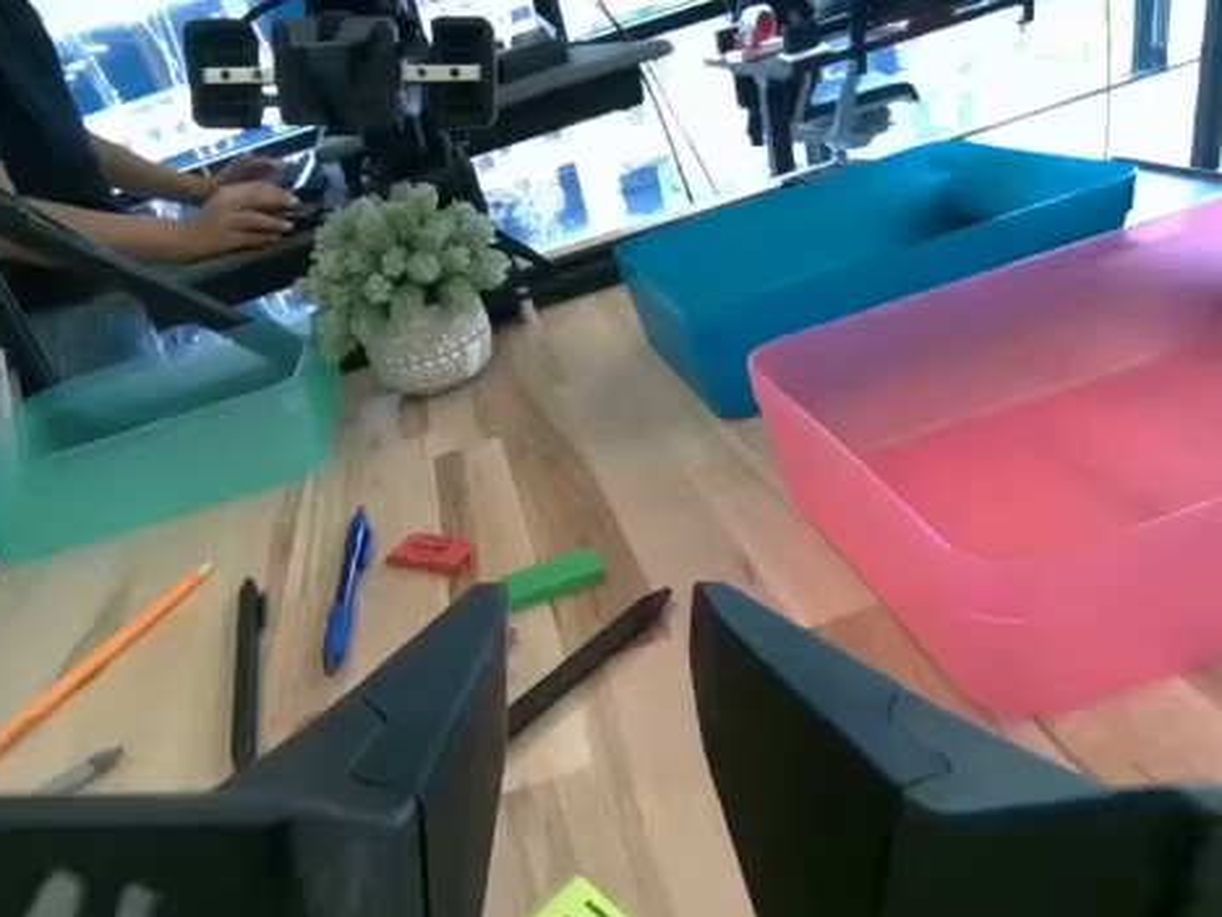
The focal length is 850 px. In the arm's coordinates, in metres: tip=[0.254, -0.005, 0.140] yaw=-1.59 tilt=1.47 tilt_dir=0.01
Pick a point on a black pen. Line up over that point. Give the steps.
Black pen: pixel (254, 604)
Going straight down, the gripper lands: below the image
Offset right in the image: about -0.196 m
Offset up in the image: about 0.265 m
Image right, in the arm's axes = (cos(yaw), sin(yaw)) = (cos(-1.59), sin(-1.59)) = (-0.019, -1.000)
Image up, in the arm's axes = (-sin(yaw), cos(yaw)) = (1.000, -0.019)
Move = offset right * image right + offset up * image up = -0.196 * (-0.019, -1.000) + 0.265 * (1.000, -0.019) = (0.269, 0.191) m
Goal = tip + move = (0.254, -0.005) + (0.269, 0.191) = (0.523, 0.186) m
Distance to move = sqrt(0.269^2 + 0.191^2) = 0.330 m
Already lined up (within 0.02 m)? 0.330 >= 0.02, so no
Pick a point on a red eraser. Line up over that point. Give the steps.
Red eraser: pixel (439, 552)
Going straight down, the gripper lands: below the image
Offset right in the image: about -0.097 m
Offset up in the image: about 0.276 m
Image right, in the arm's axes = (cos(yaw), sin(yaw)) = (cos(-1.59), sin(-1.59)) = (-0.019, -1.000)
Image up, in the arm's axes = (-sin(yaw), cos(yaw)) = (1.000, -0.019)
Move = offset right * image right + offset up * image up = -0.097 * (-0.019, -1.000) + 0.276 * (1.000, -0.019) = (0.278, 0.092) m
Goal = tip + move = (0.254, -0.005) + (0.278, 0.092) = (0.532, 0.087) m
Distance to move = sqrt(0.278^2 + 0.092^2) = 0.293 m
Already lined up (within 0.02 m)? 0.293 >= 0.02, so no
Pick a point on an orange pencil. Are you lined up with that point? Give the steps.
Orange pencil: pixel (74, 680)
Going straight down, the gripper lands: below the image
Offset right in the image: about -0.286 m
Offset up in the image: about 0.238 m
Image right, in the arm's axes = (cos(yaw), sin(yaw)) = (cos(-1.59), sin(-1.59)) = (-0.019, -1.000)
Image up, in the arm's axes = (-sin(yaw), cos(yaw)) = (1.000, -0.019)
Move = offset right * image right + offset up * image up = -0.286 * (-0.019, -1.000) + 0.238 * (1.000, -0.019) = (0.243, 0.281) m
Goal = tip + move = (0.254, -0.005) + (0.243, 0.281) = (0.497, 0.276) m
Distance to move = sqrt(0.243^2 + 0.281^2) = 0.371 m
Lined up (within 0.02 m)? 0.371 >= 0.02, so no
